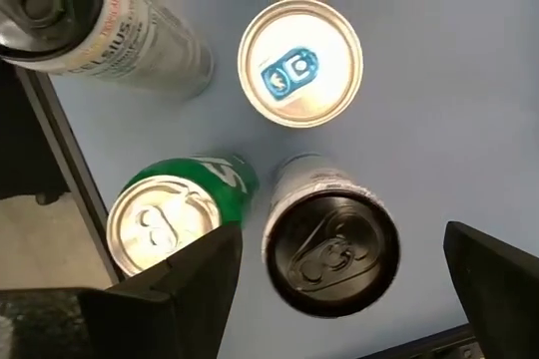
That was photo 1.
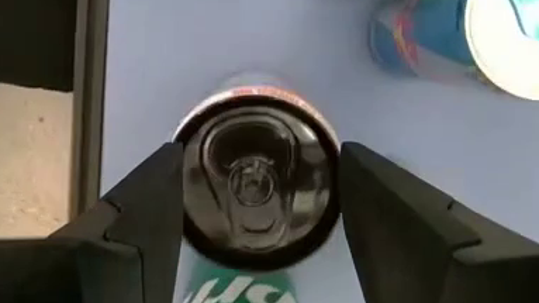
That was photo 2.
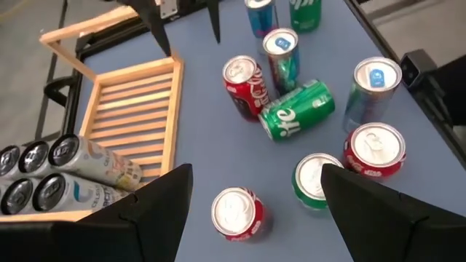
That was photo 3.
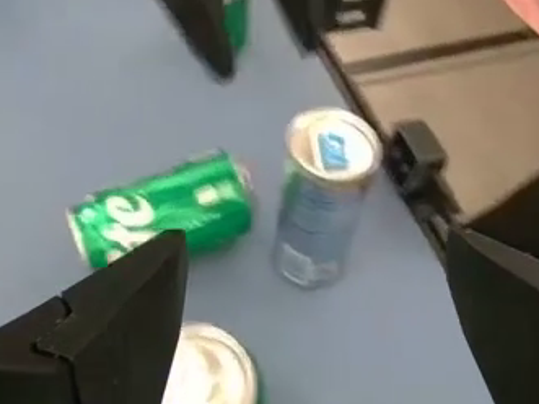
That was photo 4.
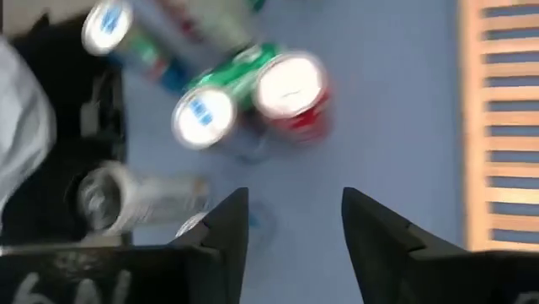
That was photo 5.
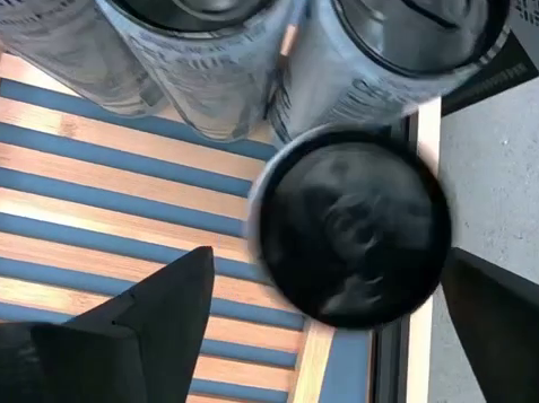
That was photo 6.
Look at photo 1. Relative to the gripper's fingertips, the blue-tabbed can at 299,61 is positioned two centimetres left, five centimetres up and five centimetres forward.
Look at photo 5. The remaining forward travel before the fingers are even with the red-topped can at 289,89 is twelve centimetres.
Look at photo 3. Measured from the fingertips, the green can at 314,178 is nineteen centimetres away.
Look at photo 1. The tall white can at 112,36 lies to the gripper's left.
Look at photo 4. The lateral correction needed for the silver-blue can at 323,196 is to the right.
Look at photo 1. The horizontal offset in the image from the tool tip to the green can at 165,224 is eight centimetres left.
